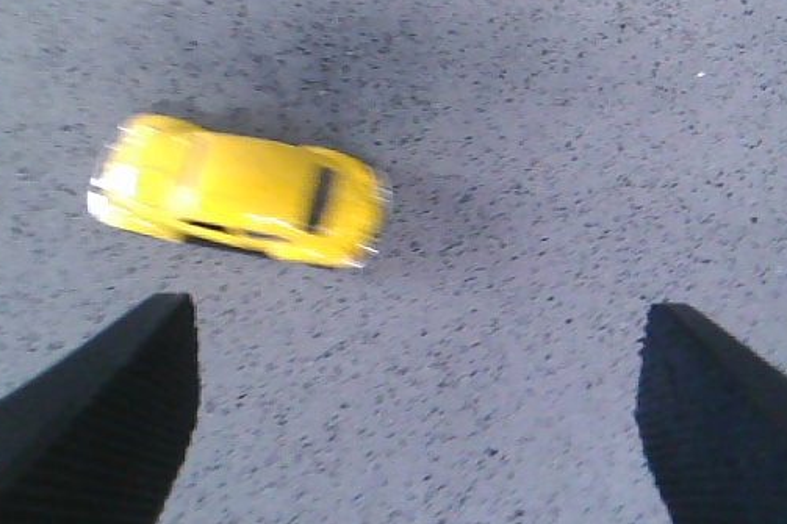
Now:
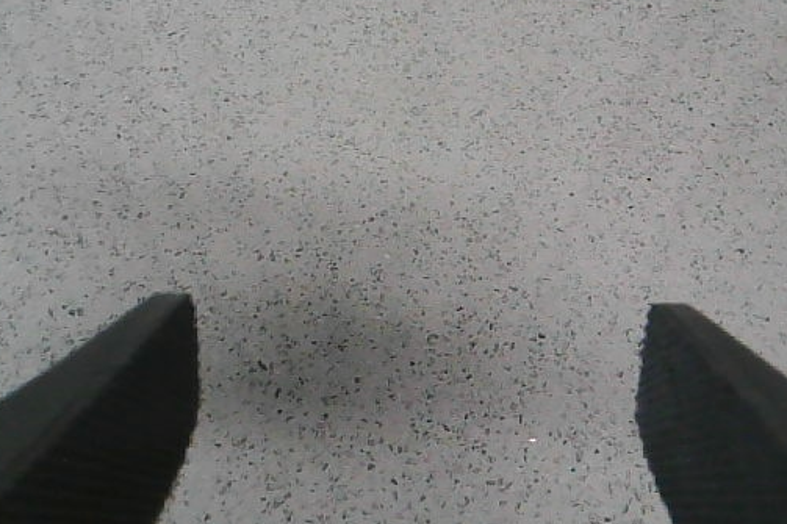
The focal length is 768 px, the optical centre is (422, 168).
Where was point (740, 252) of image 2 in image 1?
hidden
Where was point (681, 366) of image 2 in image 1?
on the gripper
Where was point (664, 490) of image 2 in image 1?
on the gripper
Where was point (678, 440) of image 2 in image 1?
on the gripper
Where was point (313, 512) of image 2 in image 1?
out of view
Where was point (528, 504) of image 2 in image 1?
out of view
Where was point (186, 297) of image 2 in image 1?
on the gripper
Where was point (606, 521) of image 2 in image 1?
out of view
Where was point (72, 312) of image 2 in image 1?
out of view
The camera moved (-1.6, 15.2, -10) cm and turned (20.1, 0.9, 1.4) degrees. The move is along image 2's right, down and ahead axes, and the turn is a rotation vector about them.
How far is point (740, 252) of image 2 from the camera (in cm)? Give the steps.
Match in image 1: hidden, so can't triangulate
Depth by eye ~ 36.0 cm
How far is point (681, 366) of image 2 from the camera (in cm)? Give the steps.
Match in image 1: it moves with the camera, so can't triangulate
Depth by eye ~ 10.7 cm
